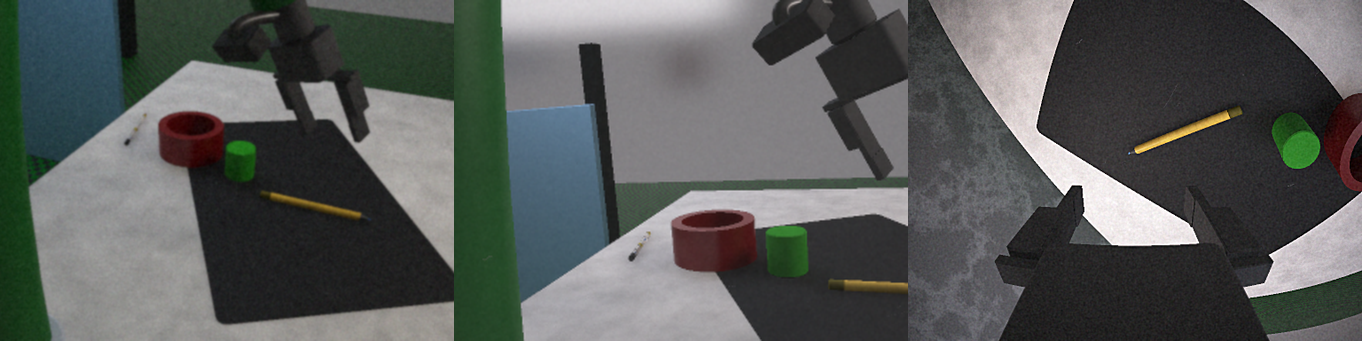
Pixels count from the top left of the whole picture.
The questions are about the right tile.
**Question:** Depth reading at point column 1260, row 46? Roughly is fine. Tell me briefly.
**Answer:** That's 16 centimetres.

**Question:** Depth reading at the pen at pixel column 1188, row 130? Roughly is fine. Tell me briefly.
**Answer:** That's 24 centimetres.

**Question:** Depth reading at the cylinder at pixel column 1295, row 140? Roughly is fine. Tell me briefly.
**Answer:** That's 17 centimetres.

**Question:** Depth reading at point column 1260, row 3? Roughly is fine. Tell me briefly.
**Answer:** That's 14 centimetres.

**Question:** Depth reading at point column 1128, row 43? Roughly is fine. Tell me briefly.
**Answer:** That's 20 centimetres.

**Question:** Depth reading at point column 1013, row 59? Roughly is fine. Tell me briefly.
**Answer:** That's 25 centimetres.

